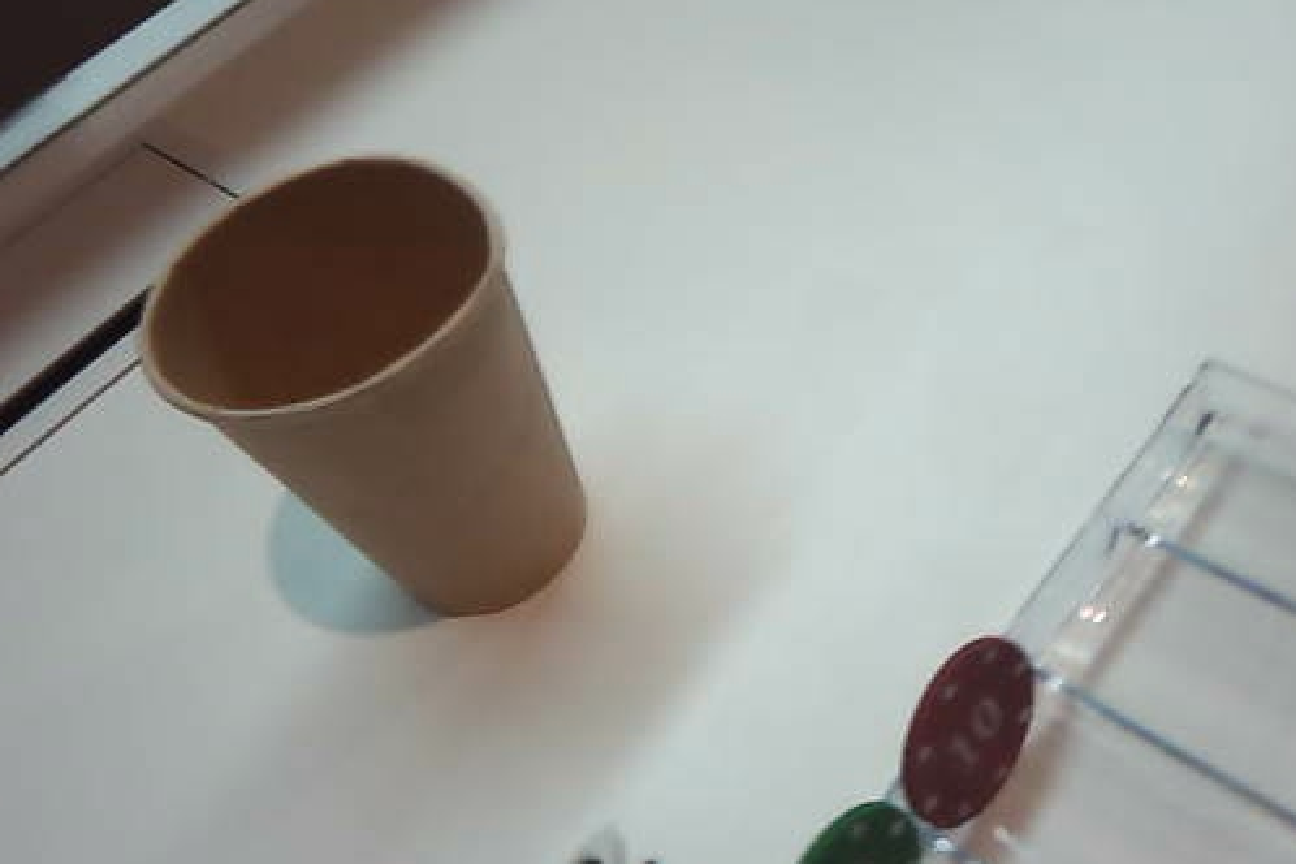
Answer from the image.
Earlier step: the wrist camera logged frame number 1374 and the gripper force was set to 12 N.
**Estimate the camera's range to the tan paper cup at (383, 396). (in centimeters)**
21.9 cm

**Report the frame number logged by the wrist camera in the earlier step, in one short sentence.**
The wrist camera logged frame number 1374.

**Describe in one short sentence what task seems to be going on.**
The gripper seems to be handling round, coloured chips near a clear divided tray and a cup.

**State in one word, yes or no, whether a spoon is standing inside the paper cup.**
No

**What's the real length of the tan paper cup at (383, 396), longest dimension (centimeters)?**
10.6 cm

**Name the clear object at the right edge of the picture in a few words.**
A clear plastic tray with dividers

